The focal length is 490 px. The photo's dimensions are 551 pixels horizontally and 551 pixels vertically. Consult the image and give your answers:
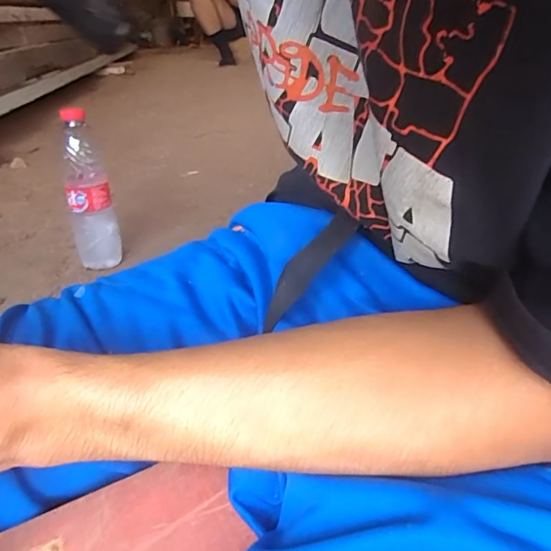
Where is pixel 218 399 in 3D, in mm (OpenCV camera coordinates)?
(-23, 51, 204)

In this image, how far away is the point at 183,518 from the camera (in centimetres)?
28.5

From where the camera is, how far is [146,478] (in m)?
0.311

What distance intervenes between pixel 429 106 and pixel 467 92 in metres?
0.016

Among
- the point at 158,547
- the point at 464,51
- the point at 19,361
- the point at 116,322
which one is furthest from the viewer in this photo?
the point at 116,322

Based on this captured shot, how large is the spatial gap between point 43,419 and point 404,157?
0.594 feet

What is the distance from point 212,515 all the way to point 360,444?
13.2 centimetres

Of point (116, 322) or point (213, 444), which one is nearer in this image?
point (213, 444)

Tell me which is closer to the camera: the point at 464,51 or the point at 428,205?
the point at 464,51

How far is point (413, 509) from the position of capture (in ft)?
0.606

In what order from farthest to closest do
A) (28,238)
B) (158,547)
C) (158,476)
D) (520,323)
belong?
(28,238)
(158,476)
(158,547)
(520,323)

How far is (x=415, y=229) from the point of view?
21.2 cm

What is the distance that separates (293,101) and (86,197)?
1.706ft

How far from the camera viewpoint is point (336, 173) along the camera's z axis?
26.0cm

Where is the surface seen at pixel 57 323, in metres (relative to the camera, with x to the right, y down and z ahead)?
(-0.151, 0.033, 0.339)

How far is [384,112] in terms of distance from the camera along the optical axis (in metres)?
0.184

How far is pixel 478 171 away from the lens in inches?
6.68

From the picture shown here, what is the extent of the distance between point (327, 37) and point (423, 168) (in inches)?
3.51

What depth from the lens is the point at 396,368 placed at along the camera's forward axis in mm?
200

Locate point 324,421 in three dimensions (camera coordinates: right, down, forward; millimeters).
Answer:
(20, 58, 199)

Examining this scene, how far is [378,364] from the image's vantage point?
20.2 centimetres

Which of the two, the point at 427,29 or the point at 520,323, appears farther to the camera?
the point at 520,323

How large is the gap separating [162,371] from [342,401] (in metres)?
0.076
